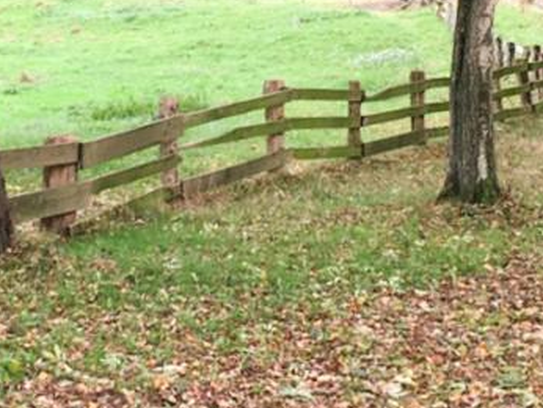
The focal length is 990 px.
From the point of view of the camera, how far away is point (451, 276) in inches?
321

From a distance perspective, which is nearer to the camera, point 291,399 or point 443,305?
point 291,399

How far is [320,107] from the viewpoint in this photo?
68.4 ft

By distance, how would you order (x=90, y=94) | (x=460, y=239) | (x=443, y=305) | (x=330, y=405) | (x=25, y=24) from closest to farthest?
(x=330, y=405), (x=443, y=305), (x=460, y=239), (x=90, y=94), (x=25, y=24)

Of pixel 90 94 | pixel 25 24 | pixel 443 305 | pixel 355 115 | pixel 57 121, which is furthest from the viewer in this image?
pixel 25 24

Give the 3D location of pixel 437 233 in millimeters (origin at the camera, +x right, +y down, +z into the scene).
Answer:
(1567, 274, 9412)

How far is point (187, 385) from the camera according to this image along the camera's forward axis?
5.79 m

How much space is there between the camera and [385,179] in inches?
490

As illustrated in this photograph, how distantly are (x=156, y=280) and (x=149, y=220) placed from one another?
2.08m

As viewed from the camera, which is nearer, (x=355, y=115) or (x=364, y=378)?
(x=364, y=378)

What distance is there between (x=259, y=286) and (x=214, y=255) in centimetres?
92

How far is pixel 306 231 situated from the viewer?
944 cm

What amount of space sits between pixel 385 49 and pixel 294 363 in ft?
86.8

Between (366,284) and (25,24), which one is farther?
(25,24)

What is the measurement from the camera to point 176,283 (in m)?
7.61

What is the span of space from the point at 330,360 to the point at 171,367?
103 cm

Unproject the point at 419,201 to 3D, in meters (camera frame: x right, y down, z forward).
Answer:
(1.60, -0.03, 10.68)

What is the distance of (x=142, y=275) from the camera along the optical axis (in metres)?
7.78

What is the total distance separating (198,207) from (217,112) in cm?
114

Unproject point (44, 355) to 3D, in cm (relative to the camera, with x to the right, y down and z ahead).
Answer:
(-134, 89, 597)

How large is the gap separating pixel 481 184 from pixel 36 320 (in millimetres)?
5282

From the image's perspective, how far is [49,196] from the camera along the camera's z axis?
8.53 metres

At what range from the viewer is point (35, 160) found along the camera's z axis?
8437 millimetres
